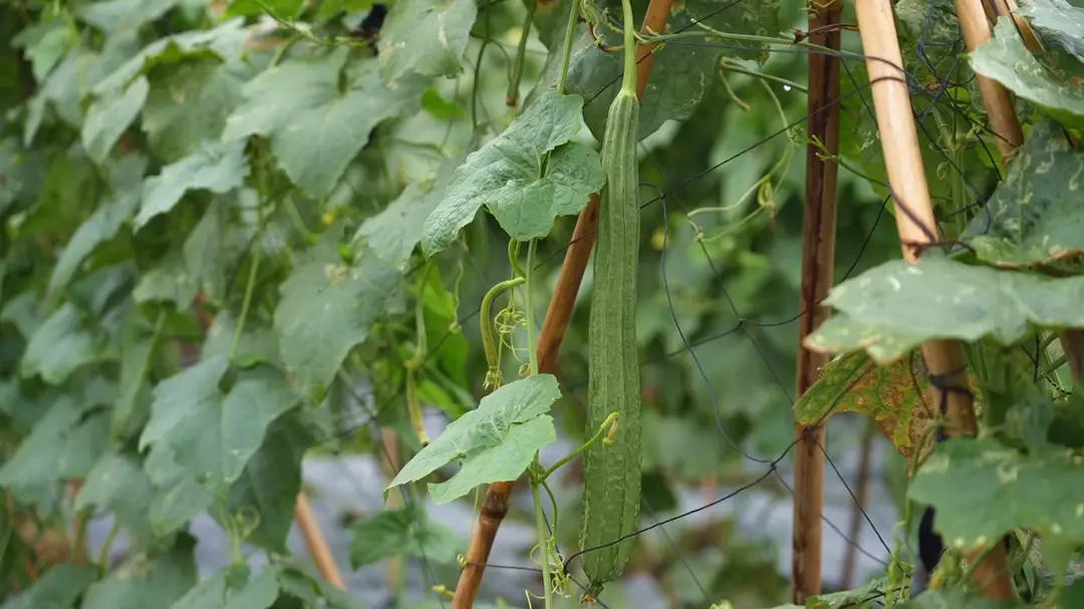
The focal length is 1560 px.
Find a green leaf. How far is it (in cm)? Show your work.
Position in the image: (320, 115)
Opposite edges: (225, 138), (420, 89)
Apparent size = √((420 - 225)² + (138 - 89)²) = 201 px
Physical size ≈ 20.1 cm
Depth = focal length × physical size / apparent size = 1560 × 20.1 / 201 = 156.0 cm
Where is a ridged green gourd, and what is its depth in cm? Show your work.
Position in the image: (614, 357)
Opposite edges: (597, 592), (623, 89)
Apparent size = √((623 - 597)² + (592 - 89)²) = 504 px
Physical size ≈ 37.7 cm
Depth = focal length × physical size / apparent size = 1560 × 37.7 / 504 = 116.7 cm
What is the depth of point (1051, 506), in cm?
98.7
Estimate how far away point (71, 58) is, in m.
2.115
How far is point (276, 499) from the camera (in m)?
1.675
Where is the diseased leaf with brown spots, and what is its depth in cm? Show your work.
Position in the image: (878, 399)
Opposite edges: (813, 383), (978, 394)
Apparent size = √((978 - 813)² + (394 - 383)²) = 165 px
Physical size ≈ 12.5 cm
Depth = focal length × physical size / apparent size = 1560 × 12.5 / 165 = 118.2 cm
